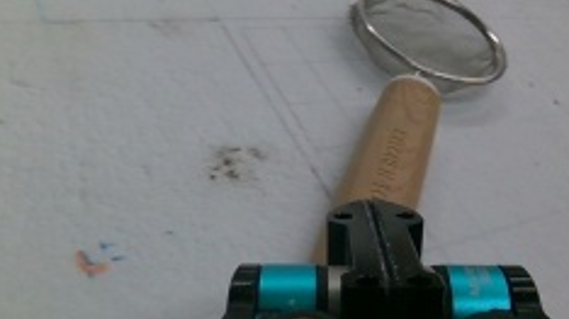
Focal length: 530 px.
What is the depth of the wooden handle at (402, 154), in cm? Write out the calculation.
Real span ≈ 2.2 cm
Opposite edges: (363, 137), (426, 164)
Span in the image = sqrt((426 - 363)^2 + (164 - 137)^2) = 69 px
Depth = focal length * real span / span in the image = 530 * 2.2 / 69 = 16.9 cm
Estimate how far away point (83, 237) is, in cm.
13.4
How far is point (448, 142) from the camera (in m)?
0.21
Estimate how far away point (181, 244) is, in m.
0.14
